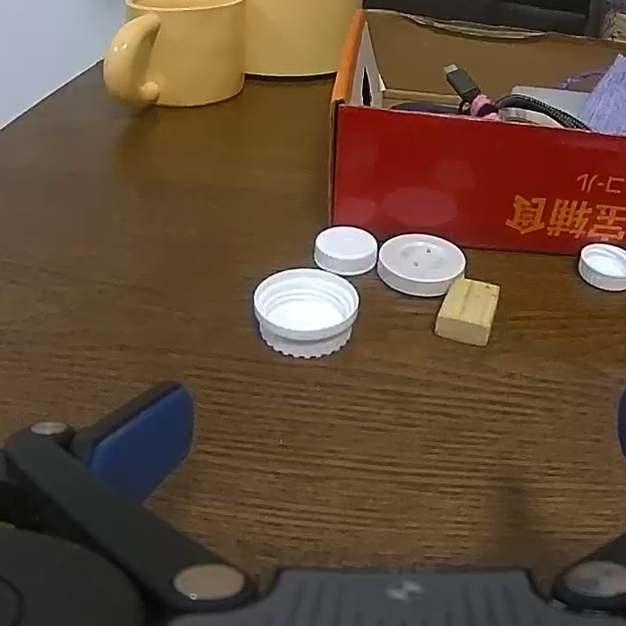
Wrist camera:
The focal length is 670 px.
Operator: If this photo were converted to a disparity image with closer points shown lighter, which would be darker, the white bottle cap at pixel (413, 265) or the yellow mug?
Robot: the yellow mug
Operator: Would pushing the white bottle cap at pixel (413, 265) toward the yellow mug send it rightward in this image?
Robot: no
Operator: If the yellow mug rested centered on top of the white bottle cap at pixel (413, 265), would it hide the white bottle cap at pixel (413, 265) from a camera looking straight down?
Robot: yes
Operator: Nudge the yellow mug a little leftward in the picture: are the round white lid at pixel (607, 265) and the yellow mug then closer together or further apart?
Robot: further apart
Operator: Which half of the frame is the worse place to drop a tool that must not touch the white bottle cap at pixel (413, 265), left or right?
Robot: right
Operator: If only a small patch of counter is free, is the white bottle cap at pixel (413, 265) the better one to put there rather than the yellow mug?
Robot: yes
